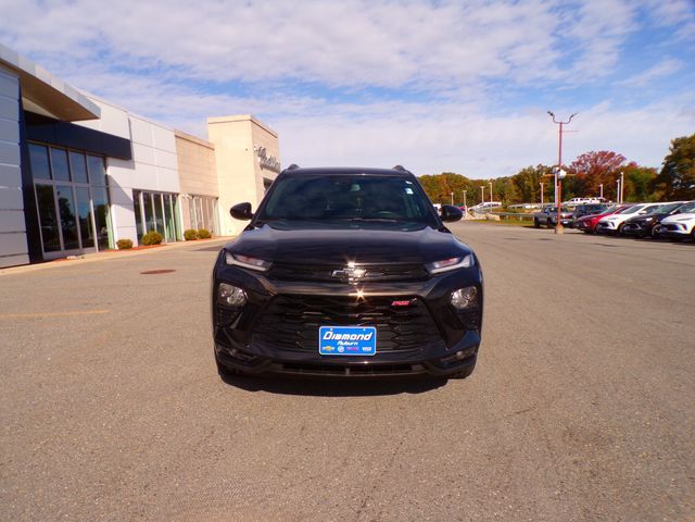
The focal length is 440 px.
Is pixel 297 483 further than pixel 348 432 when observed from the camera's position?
No

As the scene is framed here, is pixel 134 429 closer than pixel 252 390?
Yes

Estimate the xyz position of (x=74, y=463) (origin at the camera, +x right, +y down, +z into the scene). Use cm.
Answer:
(-149, 111, 241)

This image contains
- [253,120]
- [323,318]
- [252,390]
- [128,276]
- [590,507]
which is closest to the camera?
[590,507]

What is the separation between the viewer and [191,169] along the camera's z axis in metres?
28.2

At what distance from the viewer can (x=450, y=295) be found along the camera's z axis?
2805 millimetres

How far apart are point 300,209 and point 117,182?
61.8 ft

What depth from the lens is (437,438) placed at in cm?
264

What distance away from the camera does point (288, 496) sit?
6.97ft

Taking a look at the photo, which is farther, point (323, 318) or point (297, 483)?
point (323, 318)

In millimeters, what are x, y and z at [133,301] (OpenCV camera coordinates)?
(-3320, 630, 6832)

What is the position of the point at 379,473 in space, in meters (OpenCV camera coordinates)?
(0.17, 1.11, 2.30)

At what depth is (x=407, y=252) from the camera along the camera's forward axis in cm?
288

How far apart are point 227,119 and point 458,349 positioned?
34.9 metres

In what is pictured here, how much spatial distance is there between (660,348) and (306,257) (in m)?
3.69

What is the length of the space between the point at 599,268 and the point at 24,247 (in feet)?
51.5

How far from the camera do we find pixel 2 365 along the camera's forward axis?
405cm

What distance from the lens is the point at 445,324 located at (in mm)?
2799

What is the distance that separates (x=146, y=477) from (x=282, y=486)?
0.72 metres

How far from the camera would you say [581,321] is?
209 inches

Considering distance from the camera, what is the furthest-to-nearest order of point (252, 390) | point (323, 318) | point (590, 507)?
1. point (252, 390)
2. point (323, 318)
3. point (590, 507)

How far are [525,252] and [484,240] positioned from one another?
590 centimetres

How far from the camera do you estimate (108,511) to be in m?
2.02
